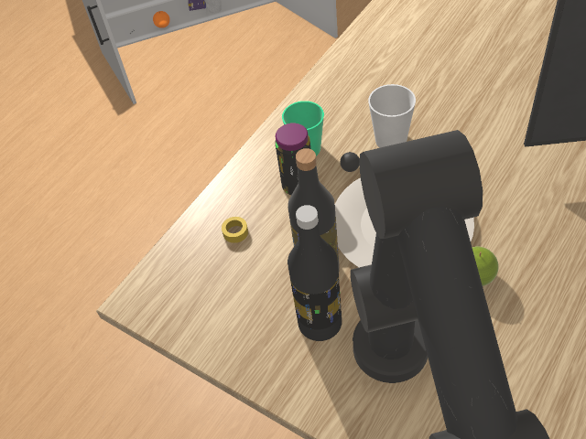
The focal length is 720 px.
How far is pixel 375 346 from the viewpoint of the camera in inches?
44.42

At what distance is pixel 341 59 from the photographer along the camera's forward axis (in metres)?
1.648

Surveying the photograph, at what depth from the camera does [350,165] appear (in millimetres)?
1408

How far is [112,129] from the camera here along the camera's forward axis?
283.4cm

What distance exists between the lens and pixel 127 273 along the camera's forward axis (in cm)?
239.8

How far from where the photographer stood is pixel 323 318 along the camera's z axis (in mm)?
1153

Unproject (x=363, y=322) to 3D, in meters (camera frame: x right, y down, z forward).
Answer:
(0.103, 0.152, 1.056)

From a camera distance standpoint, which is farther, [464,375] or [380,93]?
[380,93]

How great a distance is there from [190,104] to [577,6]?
6.507 feet

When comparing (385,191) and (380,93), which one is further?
(380,93)

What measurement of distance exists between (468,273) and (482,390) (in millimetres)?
114

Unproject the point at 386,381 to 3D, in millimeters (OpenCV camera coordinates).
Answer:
(150, 260, 1146)

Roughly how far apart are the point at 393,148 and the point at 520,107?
2.865 ft

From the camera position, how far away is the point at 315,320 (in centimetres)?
115.5

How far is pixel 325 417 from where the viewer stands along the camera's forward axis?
3.696 ft

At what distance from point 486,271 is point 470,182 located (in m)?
0.528

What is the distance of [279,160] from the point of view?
4.402 feet

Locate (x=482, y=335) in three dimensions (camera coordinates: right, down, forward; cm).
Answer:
(18.6, 11.4, 70.6)

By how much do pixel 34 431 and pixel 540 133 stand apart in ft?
5.337

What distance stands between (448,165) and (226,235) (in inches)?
27.41

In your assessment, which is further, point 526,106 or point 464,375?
point 526,106
